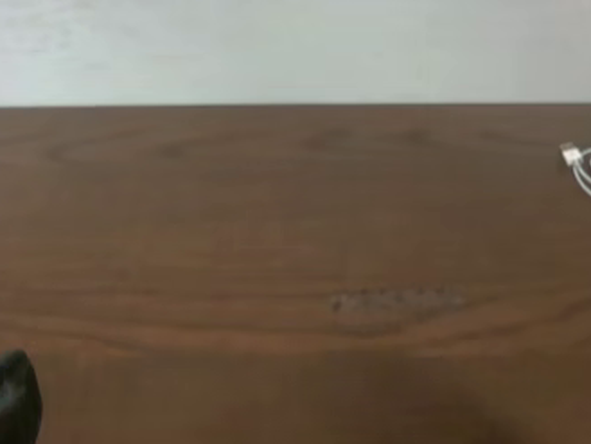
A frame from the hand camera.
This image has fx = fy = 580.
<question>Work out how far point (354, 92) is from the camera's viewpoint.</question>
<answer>0.607 metres.</answer>
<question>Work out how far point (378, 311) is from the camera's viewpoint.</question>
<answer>0.352 metres.</answer>
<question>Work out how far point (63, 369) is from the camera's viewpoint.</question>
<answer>0.324 metres.</answer>
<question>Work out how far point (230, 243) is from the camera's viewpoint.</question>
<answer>0.414 metres.</answer>
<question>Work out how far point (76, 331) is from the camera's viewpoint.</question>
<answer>0.347 metres.</answer>
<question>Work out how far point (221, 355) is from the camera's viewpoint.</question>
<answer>0.328 metres.</answer>
